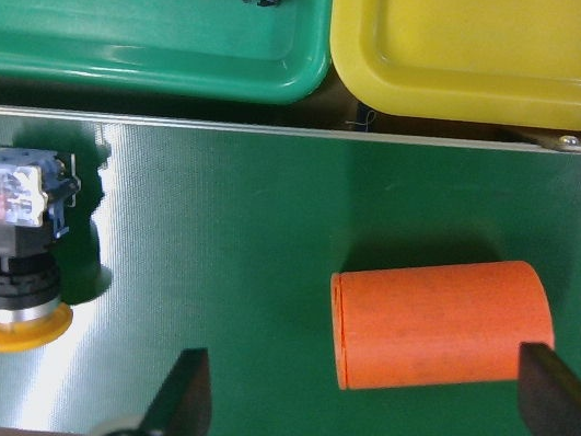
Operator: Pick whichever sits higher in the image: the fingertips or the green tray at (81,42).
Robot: the green tray at (81,42)
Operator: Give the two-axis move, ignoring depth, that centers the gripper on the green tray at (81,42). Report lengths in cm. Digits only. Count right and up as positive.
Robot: -13.8, 11.3
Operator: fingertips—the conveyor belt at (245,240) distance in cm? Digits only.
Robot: 7.9
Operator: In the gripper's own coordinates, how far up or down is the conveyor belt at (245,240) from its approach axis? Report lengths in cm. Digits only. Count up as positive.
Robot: 2.2
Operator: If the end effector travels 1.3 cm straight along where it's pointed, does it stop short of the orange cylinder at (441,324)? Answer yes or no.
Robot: yes
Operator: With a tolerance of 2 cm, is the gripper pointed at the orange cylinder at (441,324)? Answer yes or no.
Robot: no
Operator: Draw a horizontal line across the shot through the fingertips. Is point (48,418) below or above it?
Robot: below
